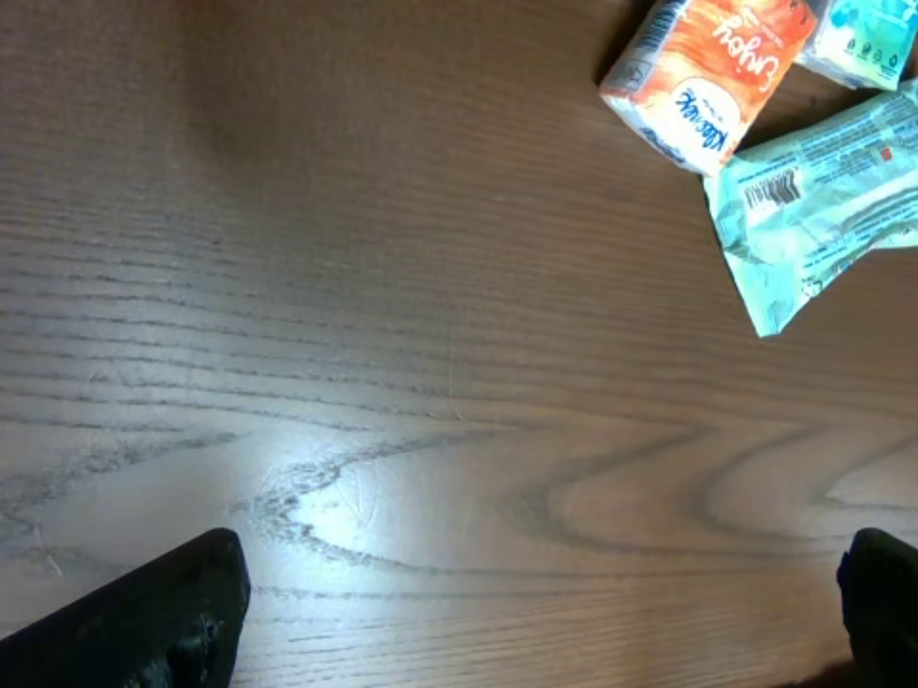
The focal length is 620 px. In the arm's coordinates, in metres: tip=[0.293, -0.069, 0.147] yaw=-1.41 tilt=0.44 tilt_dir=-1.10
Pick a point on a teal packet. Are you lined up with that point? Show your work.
Teal packet: at (829, 193)
Spot straight below the gripper: (364, 310)
Offset right in the image ≈ 0.189 m
Offset up in the image ≈ 0.040 m
Image right, in the arm's axes = (cos(yaw), sin(yaw)) = (cos(-1.41), sin(-1.41)) = (0.160, -0.987)
Image up, in the arm's axes = (-sin(yaw), cos(yaw)) = (0.987, 0.160)
Move = offset right × image right + offset up × image up = 0.189 × (0.160, -0.987) + 0.040 × (0.987, 0.160) = (0.070, -0.180) m
New position = tip + move = (0.293, -0.069) + (0.070, -0.180) = (0.363, -0.249) m
Distance to move = √(0.070² + (-0.180)²) = 0.193 m
Lined up (within 0.02 m)? 0.193 ≥ 0.02, so no
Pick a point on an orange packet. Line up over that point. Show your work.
Orange packet: at (693, 79)
Spot straight below the gripper: (364, 310)
Offset right in the image ≈ 0.115 m
Offset up in the image ≈ 0.082 m
Image right, in the arm's axes = (cos(yaw), sin(yaw)) = (cos(-1.41), sin(-1.41)) = (0.160, -0.987)
Image up, in the arm's axes = (-sin(yaw), cos(yaw)) = (0.987, 0.160)
Move = offset right × image right + offset up × image up = 0.115 × (0.160, -0.987) + 0.082 × (0.987, 0.160) = (0.099, -0.100) m
New position = tip + move = (0.293, -0.069) + (0.099, -0.100) = (0.392, -0.169) m
Distance to move = √(0.099² + (-0.100)²) = 0.141 m
Lined up to begin with (within 0.02 m)? 0.141 ≥ 0.02, so no
